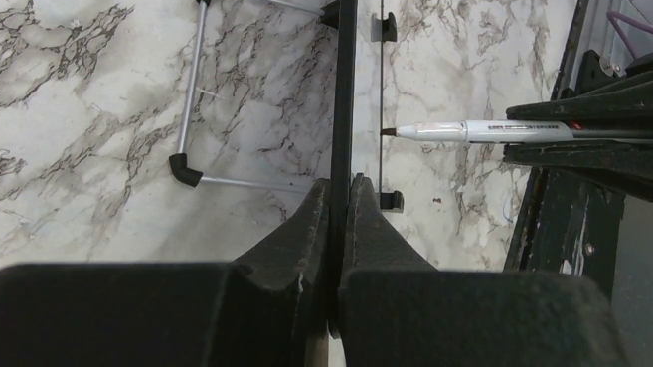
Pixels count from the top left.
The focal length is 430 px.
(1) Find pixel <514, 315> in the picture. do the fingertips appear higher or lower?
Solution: higher
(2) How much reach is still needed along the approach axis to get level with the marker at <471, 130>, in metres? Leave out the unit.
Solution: 0.032
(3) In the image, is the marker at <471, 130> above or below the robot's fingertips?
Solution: above
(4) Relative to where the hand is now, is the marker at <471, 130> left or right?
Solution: right
